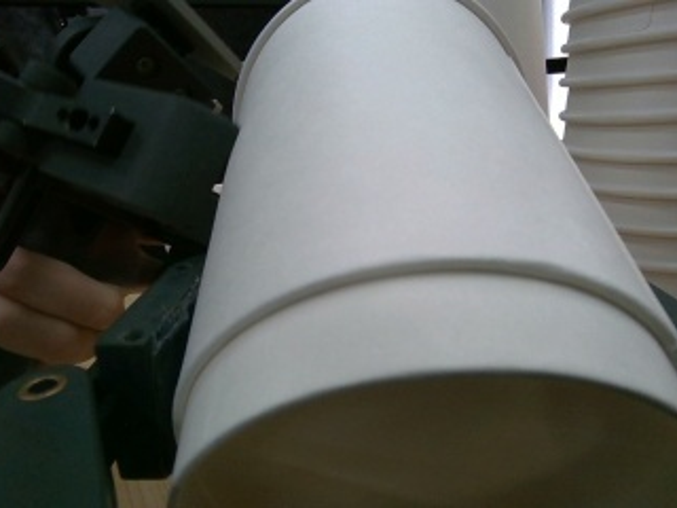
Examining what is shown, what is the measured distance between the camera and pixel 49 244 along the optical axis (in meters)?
0.153

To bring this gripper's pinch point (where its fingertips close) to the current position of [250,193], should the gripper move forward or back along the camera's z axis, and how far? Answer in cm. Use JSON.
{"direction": "back", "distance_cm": 3.8}

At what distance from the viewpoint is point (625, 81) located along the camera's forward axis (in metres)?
0.164

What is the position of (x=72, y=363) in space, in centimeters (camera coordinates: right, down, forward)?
(-9.1, 3.7, 16.0)

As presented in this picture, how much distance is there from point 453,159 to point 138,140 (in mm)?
69

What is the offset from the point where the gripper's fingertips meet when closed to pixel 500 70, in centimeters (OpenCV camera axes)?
(1.9, -4.1, -2.5)

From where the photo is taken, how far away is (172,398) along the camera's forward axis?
71 millimetres

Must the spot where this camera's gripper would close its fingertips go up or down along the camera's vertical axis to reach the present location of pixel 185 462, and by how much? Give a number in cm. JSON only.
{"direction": "down", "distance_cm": 1.8}

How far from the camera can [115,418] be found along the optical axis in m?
0.067

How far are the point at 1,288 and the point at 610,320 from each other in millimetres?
163

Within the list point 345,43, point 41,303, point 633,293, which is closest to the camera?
point 633,293

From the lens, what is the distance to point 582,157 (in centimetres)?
18.7

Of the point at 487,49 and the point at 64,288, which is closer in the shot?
the point at 487,49

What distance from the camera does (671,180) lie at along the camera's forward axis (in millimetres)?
163

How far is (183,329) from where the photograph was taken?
0.074m

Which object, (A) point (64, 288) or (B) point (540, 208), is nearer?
(B) point (540, 208)

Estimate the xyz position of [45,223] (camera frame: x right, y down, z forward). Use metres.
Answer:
(-0.095, -0.010, 0.152)

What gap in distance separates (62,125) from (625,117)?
0.180 meters

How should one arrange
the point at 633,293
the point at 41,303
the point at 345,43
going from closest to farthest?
the point at 633,293 < the point at 345,43 < the point at 41,303

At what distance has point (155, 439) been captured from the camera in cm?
7.0

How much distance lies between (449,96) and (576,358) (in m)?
0.045

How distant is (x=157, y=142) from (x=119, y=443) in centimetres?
5.8

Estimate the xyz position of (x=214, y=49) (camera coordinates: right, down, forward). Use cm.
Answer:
(-4.7, -7.8, 17.6)

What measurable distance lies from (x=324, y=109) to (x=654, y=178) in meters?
0.150

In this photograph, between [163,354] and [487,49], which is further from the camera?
[487,49]

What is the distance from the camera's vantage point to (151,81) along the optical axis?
0.530 ft

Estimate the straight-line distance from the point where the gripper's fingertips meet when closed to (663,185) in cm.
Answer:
12.3
